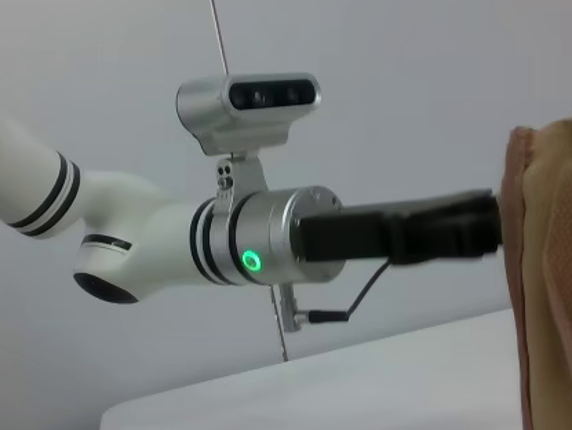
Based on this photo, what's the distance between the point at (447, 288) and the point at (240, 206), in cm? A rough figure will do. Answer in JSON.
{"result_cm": 41}

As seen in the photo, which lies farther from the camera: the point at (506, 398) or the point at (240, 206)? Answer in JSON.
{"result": "point at (506, 398)"}

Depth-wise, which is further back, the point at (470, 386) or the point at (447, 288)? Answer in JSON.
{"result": "point at (447, 288)"}

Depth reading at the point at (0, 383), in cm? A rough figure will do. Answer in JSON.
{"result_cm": 80}

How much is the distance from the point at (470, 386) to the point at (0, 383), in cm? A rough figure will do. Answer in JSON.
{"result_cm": 44}

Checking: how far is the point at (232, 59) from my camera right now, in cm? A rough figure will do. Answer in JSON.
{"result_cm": 81}

